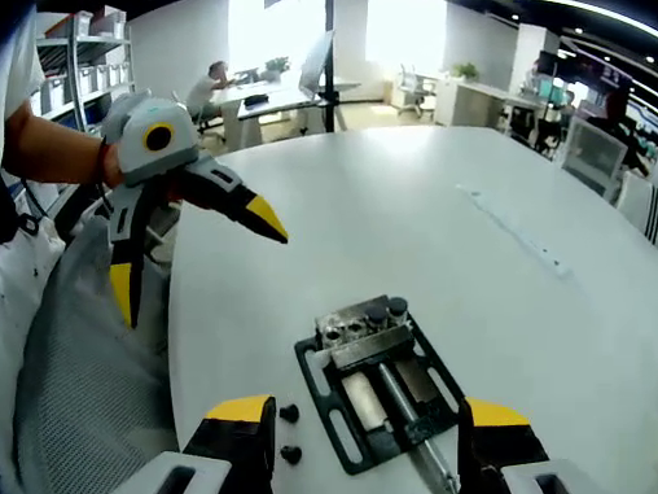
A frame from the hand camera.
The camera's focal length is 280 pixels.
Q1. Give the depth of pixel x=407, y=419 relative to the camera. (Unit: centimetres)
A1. 18.6

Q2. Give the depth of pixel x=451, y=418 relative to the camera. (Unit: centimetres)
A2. 20.2

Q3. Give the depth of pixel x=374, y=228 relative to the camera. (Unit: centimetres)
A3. 44.2

